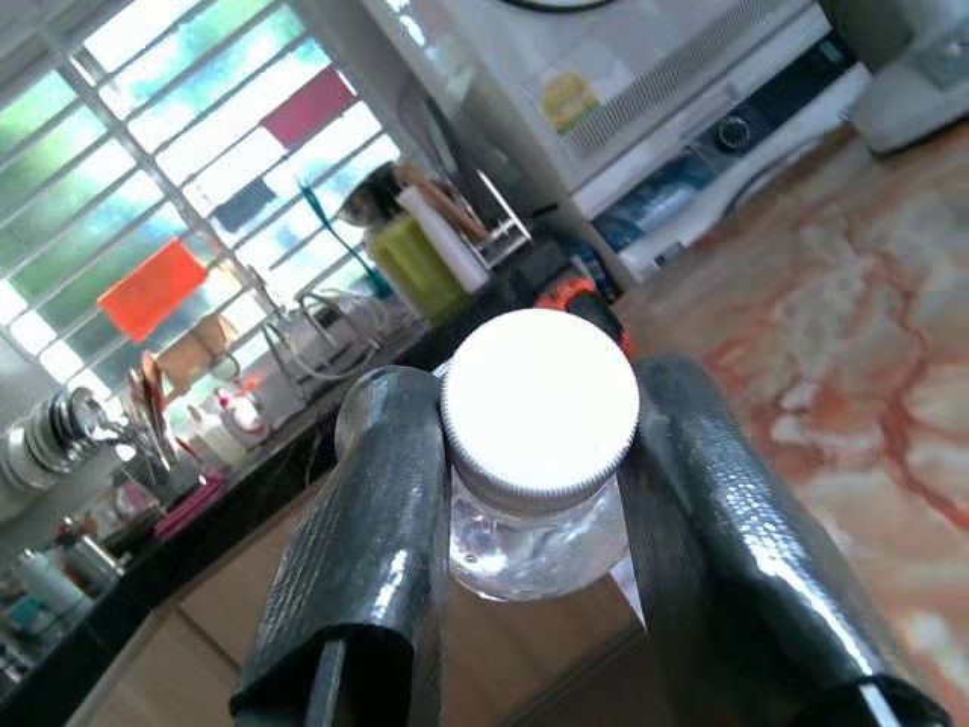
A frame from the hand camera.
How wide is the white cap at <539, 408>, so I know how far to open the claw?
~2.7 centimetres.

